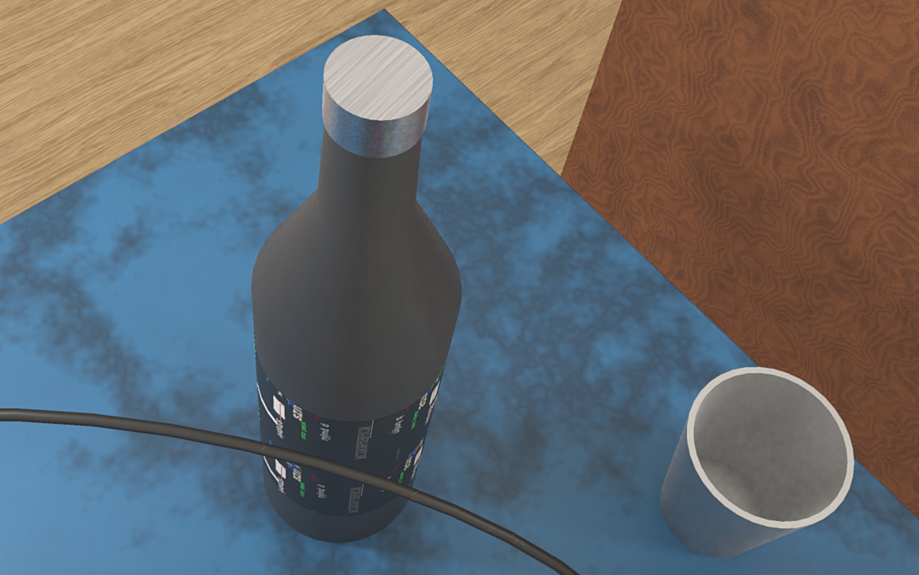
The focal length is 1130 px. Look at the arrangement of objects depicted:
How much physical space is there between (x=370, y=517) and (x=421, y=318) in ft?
0.57

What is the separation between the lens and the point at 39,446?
556 mm

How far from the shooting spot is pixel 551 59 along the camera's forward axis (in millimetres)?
1669

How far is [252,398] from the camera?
583 mm

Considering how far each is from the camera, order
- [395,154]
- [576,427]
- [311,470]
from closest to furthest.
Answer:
1. [395,154]
2. [311,470]
3. [576,427]

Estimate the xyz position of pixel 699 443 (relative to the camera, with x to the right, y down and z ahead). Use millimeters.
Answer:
(122, 79, 576)

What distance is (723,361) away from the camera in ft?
2.06

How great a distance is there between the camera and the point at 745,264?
108.8 centimetres

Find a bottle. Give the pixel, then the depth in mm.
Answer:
[355, 302], 371 mm

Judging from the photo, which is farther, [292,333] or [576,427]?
[576,427]

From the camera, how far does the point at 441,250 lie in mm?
394

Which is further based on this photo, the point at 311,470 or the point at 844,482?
the point at 844,482

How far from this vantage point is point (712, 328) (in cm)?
63.9

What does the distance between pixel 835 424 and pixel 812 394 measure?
0.02 metres

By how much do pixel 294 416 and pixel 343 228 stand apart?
10.9 centimetres

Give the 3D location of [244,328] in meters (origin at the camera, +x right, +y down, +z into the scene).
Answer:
(-0.114, 0.022, 0.602)

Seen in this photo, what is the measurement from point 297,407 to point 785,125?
0.65m

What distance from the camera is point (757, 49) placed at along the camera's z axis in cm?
92.5
